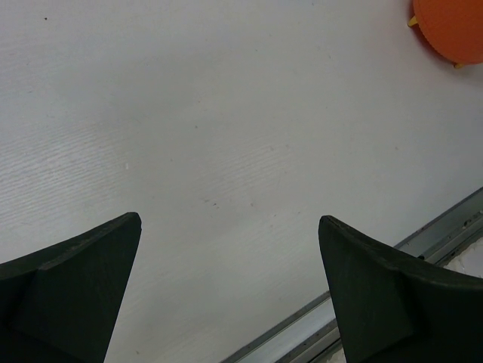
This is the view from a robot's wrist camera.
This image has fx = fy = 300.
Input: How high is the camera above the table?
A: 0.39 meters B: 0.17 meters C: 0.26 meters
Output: C: 0.26 meters
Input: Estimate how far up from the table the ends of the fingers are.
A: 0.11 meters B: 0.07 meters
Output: A: 0.11 meters
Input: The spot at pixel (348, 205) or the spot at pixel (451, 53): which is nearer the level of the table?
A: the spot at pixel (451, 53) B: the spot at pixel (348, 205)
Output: B: the spot at pixel (348, 205)
